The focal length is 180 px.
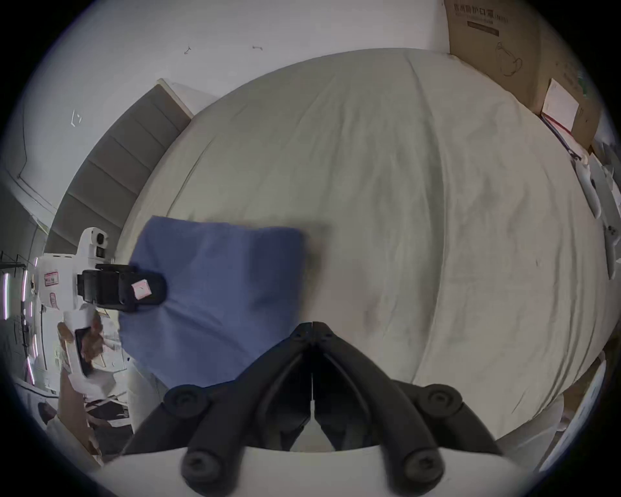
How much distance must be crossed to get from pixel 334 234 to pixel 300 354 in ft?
0.39

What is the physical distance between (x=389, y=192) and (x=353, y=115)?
168 millimetres

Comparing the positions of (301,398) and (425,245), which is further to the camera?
(425,245)

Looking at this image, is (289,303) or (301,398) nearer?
(301,398)

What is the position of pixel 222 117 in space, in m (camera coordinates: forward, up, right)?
(0.467, 0.438, -0.294)

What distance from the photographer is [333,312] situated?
14.7 centimetres

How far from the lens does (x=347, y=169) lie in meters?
0.20

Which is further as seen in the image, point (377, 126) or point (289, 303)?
point (377, 126)

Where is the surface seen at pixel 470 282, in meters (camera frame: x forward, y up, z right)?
(0.116, -0.028, 0.135)

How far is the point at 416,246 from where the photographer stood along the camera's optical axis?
0.14 m

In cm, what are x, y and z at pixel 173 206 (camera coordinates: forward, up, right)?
(32.2, 9.3, -30.0)

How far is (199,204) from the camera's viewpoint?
0.28 m

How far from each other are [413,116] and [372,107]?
2.80 inches

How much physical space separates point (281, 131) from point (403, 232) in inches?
10.45

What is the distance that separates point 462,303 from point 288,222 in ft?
0.61

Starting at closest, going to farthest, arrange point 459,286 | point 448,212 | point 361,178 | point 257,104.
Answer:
point 459,286
point 448,212
point 361,178
point 257,104

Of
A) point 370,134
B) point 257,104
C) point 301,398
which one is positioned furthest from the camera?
point 257,104

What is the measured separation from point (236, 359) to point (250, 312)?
0.175ft

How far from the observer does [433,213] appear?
147mm

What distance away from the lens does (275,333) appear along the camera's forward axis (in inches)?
5.97

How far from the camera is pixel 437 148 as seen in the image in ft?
0.56

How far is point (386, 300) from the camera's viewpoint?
136 millimetres

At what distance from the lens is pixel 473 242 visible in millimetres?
125
